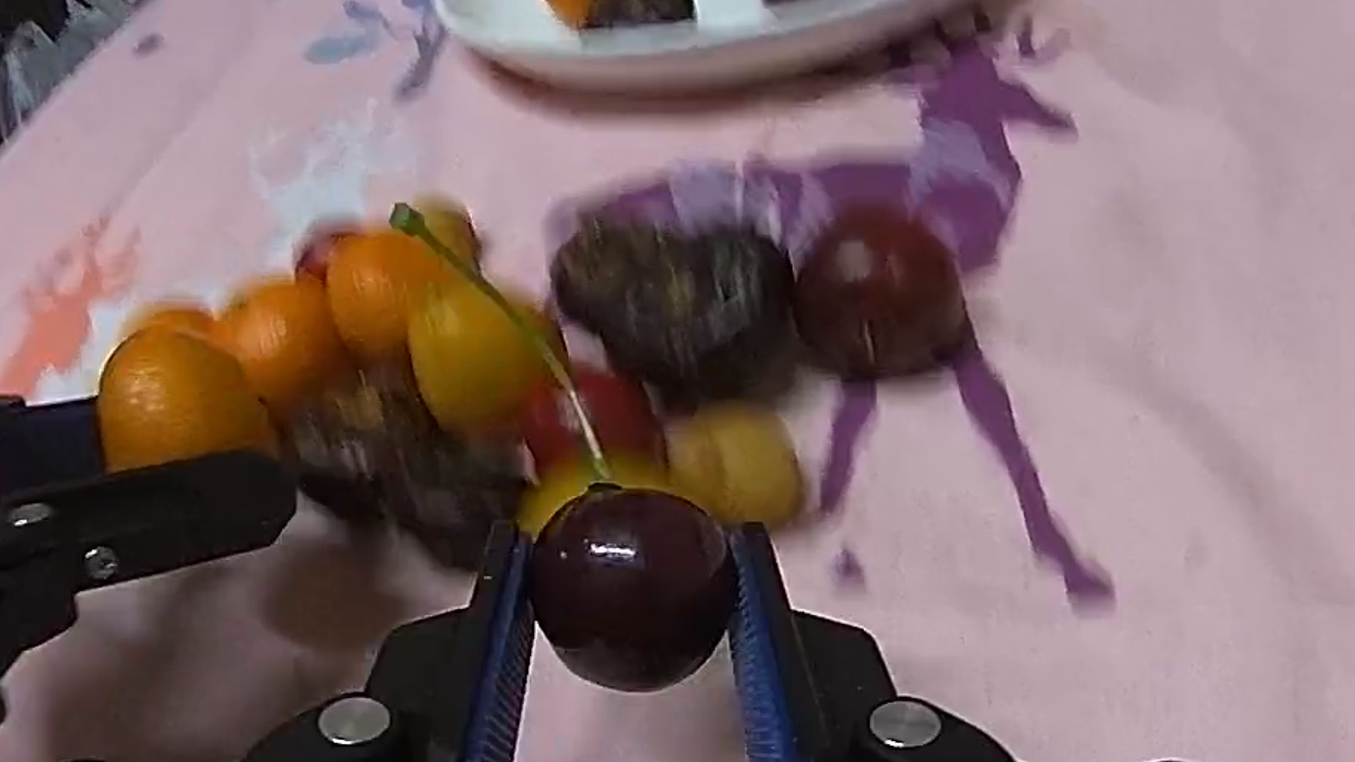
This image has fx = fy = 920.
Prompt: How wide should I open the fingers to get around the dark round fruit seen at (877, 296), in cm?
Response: Just about 3.7 centimetres.

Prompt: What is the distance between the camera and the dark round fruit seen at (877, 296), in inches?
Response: Around 7.5 inches.

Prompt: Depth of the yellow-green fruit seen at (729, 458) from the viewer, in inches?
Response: Depth: 7.1 inches.

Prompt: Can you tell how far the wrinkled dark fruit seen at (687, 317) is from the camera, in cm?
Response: The camera is 19.7 centimetres from the wrinkled dark fruit seen at (687, 317).

